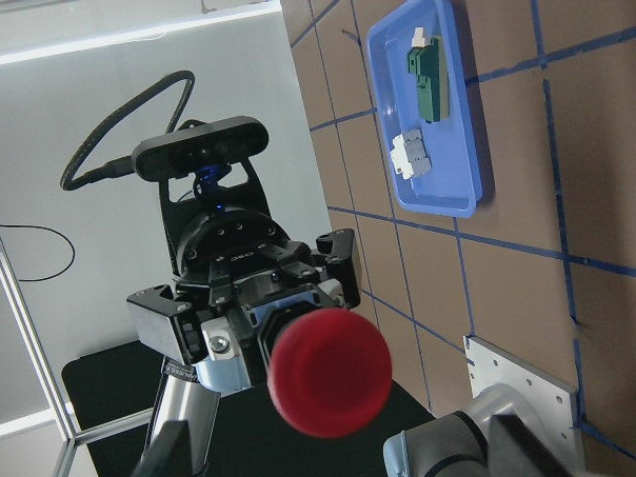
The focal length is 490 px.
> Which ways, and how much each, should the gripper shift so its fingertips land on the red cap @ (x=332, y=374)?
left by 0.3 centimetres, up by 2.4 centimetres, back by 1.5 centimetres
